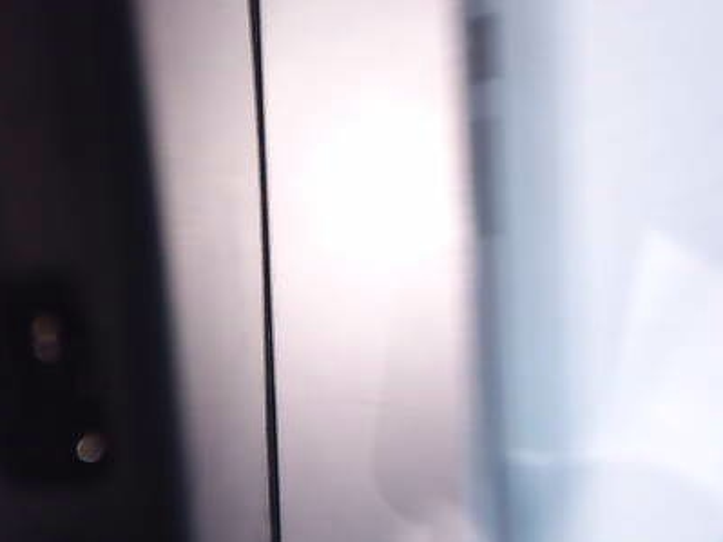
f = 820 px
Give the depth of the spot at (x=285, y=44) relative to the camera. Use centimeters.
20.7 cm
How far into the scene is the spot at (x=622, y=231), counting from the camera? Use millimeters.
177 mm
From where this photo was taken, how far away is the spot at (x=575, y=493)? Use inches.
7.4 in
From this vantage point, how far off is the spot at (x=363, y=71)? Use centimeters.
19.2 cm
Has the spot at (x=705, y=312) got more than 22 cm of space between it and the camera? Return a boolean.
false
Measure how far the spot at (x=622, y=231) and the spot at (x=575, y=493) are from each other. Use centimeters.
6.0 cm
